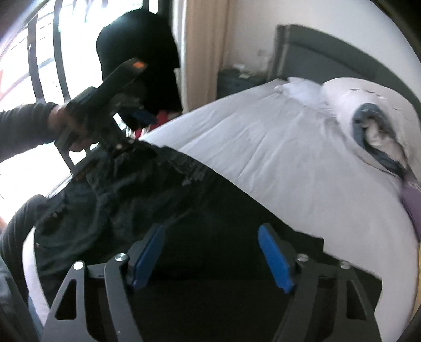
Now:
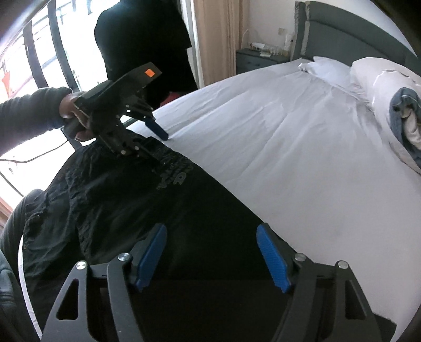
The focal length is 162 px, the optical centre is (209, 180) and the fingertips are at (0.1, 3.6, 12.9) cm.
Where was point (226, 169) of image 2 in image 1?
[227, 173]
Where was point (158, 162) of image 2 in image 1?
[177, 163]
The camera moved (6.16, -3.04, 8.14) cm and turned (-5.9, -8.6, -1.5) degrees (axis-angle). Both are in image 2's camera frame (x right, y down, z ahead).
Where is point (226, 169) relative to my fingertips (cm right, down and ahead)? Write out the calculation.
Same point in image 1: (227, 173)
Lens distortion: small
Corrected for the turn = (227, 173) rotated by (5.9, 8.6, 1.5) degrees = (253, 156)
Parallax in x = 253 - 226 = 27 px
Pixels from centre = 253 - 209 = 44 px
Depth = (focal length * move right - pixels from centre * move ahead) / parallax = (162 * 6.16 - 44 * 8.14) / 27 = (997.92 - 358.16) / 27 = 639.76 / 27 = 23.7 cm
Right of the camera = (x - centre x) * depth / focal length = (226 - 209) * 23.7 / 162 = 2.5 cm
Down from the camera = (y - centre y) * depth / focal length = (169 - 180) * 23.7 / 162 = -1.6 cm
From the fingertips = (right, down, depth) - fingertips = (2.5, -1.6, 23.7) - (0.1, 3.6, 12.9) = (2.4, -5.2, 10.8) cm
Would closing now pinch that exact spot? no
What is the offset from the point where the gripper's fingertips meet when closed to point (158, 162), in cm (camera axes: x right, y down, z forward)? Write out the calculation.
Same point in image 1: (177, 163)
Lens distortion: small
Corrected for the turn = (177, 163) rotated by (5.9, 8.6, 1.5) degrees = (202, 146)
Parallax in x = 202 - 158 = 44 px
Pixels from centre = 202 - 209 = -7 px
Depth = (focal length * move right - pixels from centre * move ahead) / parallax = (162 * 6.16 - (-7) * 8.14) / 44 = (997.92 - (-56.98)) / 44 = 1054.9 / 44 = 24.0 cm
Right of the camera: about -7.9 cm
Down from the camera: about -2.8 cm
From the fingertips = (right, down, depth) - fingertips = (-7.9, -2.8, 24.0) - (0.1, 3.6, 12.9) = (-8.0, -6.4, 11.1) cm
Would closing now pinch that exact spot? no
